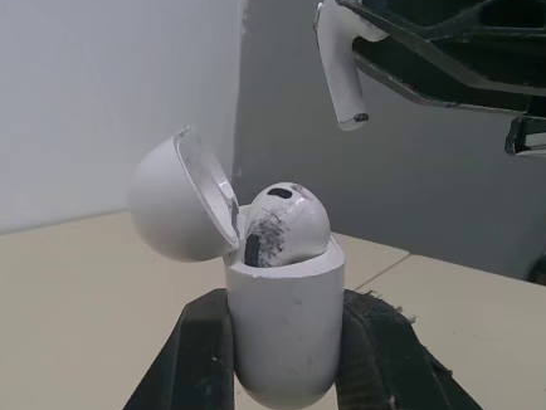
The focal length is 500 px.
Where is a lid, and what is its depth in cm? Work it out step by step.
Location: (184, 206)
Opposite edges: (155, 149), (209, 258)
Apparent size = sqrt((209 - 155)^2 + (258 - 149)^2) = 122 px
Real size: about 1.9 cm
Depth = focal length * real size / apparent size = 500 * 1.9 / 122 = 7.8 cm
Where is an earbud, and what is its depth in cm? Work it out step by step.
Location: (287, 229)
Opposite edges: (245, 225), (328, 225)
Apparent size = 328 - 245 = 83 px
Real size: about 1.3 cm
Depth = focal length * real size / apparent size = 500 * 1.3 / 83 = 7.8 cm
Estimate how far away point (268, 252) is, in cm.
7.7
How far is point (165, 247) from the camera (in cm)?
8.2
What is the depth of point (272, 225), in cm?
7.7
